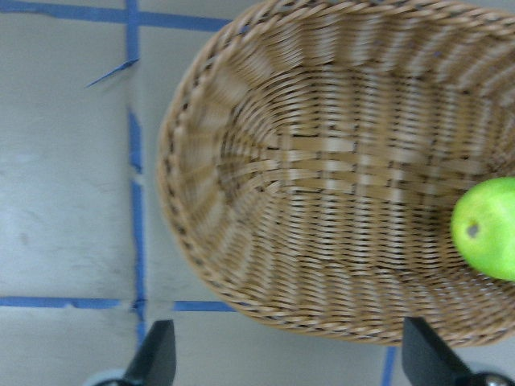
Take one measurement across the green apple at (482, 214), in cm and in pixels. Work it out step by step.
Actual size ≈ 6.8 cm
Endpoints: (482, 182), (482, 272)
Apparent size = 272 - 182 = 90 px
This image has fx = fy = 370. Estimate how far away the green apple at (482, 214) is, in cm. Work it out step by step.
Depth = focal length * actual size / apparent size = 370 * 6.8 / 90 = 28.0 cm
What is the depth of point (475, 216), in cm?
27.4
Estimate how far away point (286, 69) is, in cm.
28.3
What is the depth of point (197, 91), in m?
0.230
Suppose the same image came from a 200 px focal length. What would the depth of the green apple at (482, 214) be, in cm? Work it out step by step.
Depth = focal length * actual size / apparent size = 200 * 6.8 / 90 = 15.1 cm
